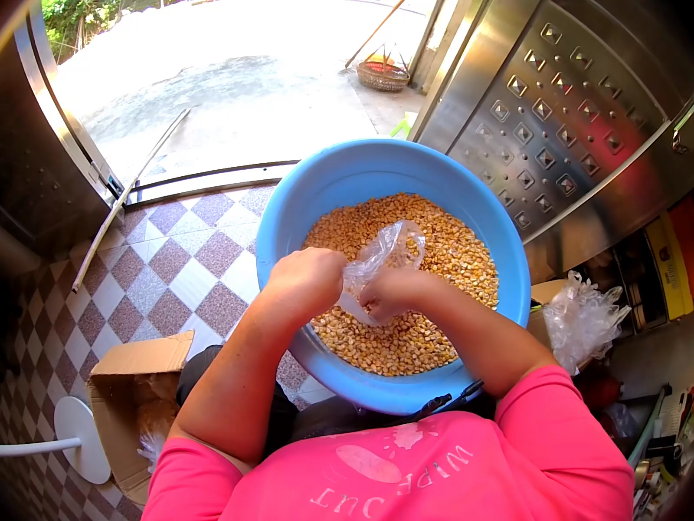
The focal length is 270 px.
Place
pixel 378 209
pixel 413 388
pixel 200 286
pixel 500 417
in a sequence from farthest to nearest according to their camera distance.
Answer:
pixel 200 286
pixel 378 209
pixel 413 388
pixel 500 417

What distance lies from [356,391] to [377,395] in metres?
0.028

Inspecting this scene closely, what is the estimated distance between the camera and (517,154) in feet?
1.936

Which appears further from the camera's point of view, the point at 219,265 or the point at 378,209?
the point at 219,265

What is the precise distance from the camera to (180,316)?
72.9cm

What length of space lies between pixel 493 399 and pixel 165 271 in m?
0.981

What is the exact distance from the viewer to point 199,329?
0.729 metres

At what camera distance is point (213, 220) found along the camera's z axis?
2.907 ft

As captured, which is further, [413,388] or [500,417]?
[413,388]

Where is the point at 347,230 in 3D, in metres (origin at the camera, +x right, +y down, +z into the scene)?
(0.002, -0.061, 0.535)

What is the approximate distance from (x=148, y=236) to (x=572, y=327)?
53.16 inches

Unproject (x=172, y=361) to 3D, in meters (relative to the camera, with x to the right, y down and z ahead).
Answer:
(-0.360, 0.206, 0.433)

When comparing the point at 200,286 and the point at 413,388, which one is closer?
the point at 413,388

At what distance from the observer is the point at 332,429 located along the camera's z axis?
0.282m

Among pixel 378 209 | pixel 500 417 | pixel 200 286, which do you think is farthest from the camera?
pixel 200 286

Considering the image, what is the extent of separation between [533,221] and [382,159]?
544mm

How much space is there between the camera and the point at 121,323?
2.141 ft

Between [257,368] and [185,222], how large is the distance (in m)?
0.840

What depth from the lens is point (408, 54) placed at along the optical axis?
166.3 centimetres

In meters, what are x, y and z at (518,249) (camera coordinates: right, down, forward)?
(0.322, -0.022, 0.425)

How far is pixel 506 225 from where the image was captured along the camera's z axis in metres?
0.444

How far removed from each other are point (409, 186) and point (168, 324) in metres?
0.815

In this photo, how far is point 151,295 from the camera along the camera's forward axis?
725 mm
